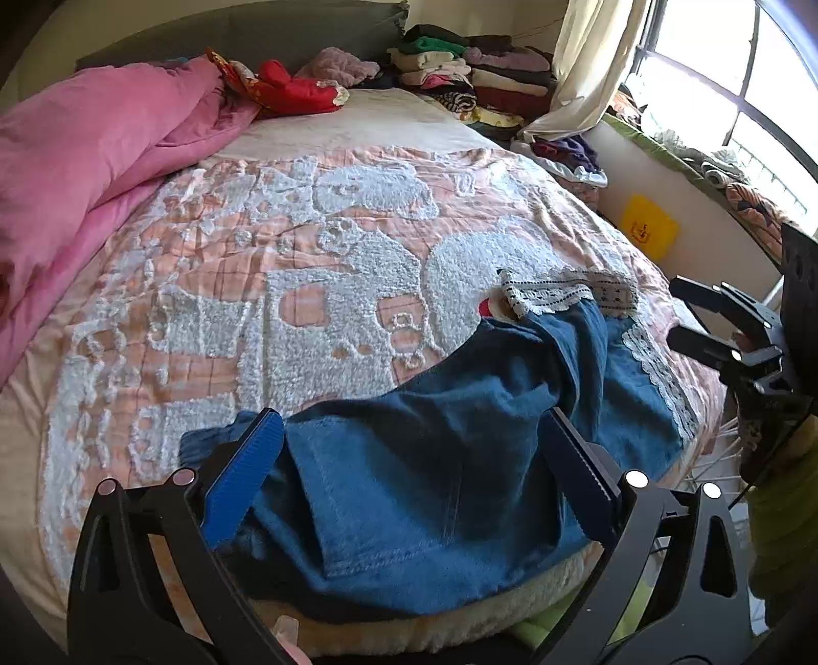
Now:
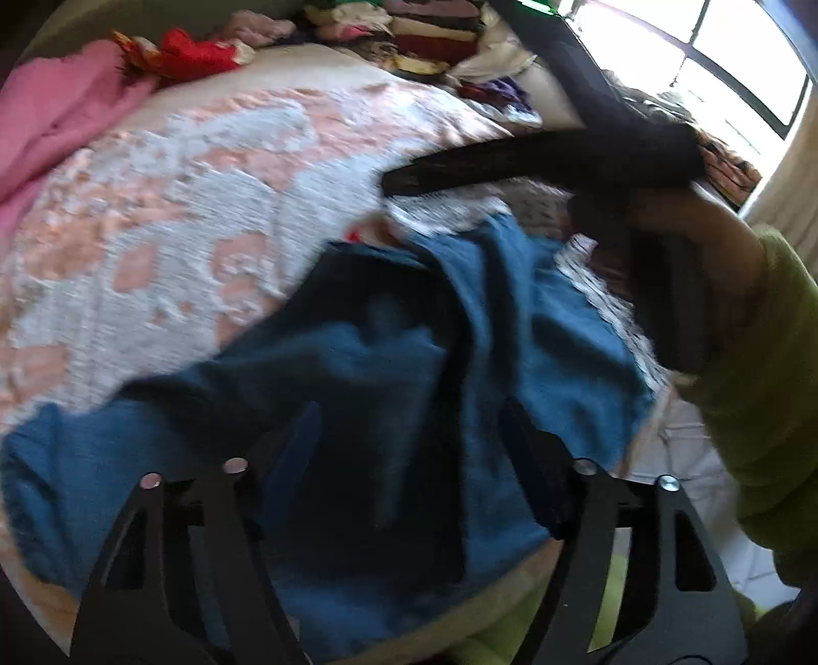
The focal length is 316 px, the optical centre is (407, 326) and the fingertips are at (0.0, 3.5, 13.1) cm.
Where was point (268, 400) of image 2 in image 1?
[458, 422]
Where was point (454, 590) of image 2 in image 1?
[551, 551]
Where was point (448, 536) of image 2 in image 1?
[549, 515]
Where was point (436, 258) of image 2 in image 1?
[550, 335]
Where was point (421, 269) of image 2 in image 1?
[541, 343]
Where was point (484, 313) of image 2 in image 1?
[577, 375]
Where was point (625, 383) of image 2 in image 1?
[663, 431]
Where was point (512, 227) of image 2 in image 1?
[595, 311]
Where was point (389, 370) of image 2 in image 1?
[530, 410]
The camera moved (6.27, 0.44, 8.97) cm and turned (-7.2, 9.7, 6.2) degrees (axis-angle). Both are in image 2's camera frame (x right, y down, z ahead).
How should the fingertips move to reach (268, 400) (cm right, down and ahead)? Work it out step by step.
In image 1: (458, 422)
Lens distortion: too large to triangulate
Depth by eye ≈ 12.0 cm
Right of the camera ≈ -5.8 cm
Down from the camera ≈ 3.1 cm
From the fingertips = (right, down, depth) - fingertips = (-5.8, 3.1, 12.0) - (0.0, 3.5, 13.1) = (-5.8, -0.4, -1.1) cm
Between the fingers? no
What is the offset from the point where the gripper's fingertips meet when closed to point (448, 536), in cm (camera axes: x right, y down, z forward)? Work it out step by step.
In image 1: (549, 515)
Lens distortion: too large to triangulate
Depth by eye ≈ 12.4 cm
Right of the camera ≈ 1.9 cm
Down from the camera ≈ 9.9 cm
From the fingertips = (right, down, depth) - fingertips = (1.9, 9.9, 12.4) - (0.0, 3.5, 13.1) = (1.9, 6.4, -0.7) cm
Between the fingers? no
